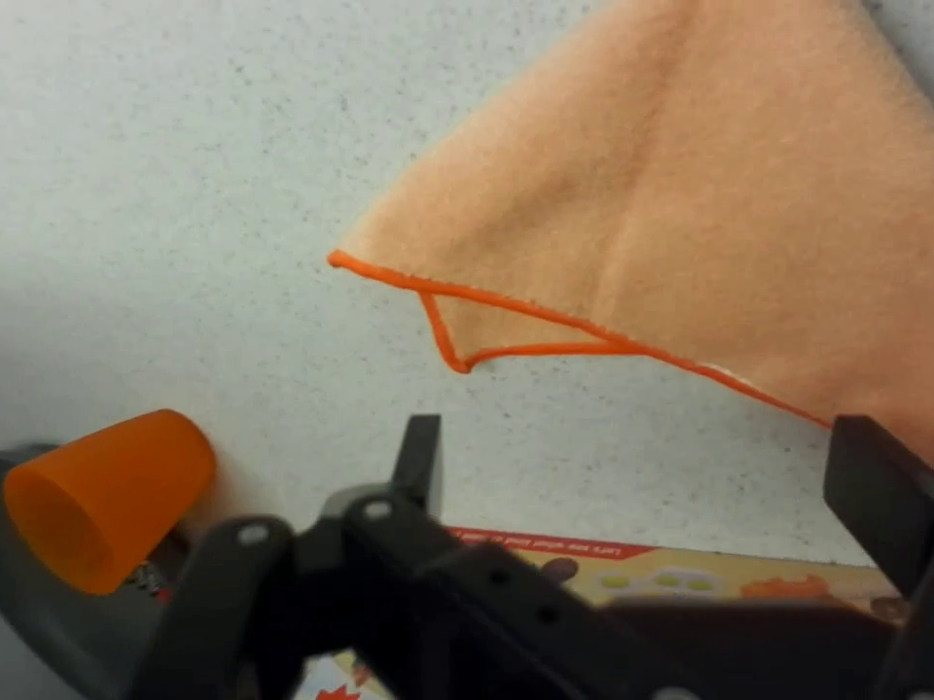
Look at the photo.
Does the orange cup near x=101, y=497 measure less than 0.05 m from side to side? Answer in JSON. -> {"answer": false}
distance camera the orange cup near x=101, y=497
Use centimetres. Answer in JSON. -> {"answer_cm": 34.1}
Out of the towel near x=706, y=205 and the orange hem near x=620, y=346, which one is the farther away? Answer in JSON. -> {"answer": "orange hem"}
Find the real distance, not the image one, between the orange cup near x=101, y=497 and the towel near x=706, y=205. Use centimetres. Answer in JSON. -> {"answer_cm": 30.2}
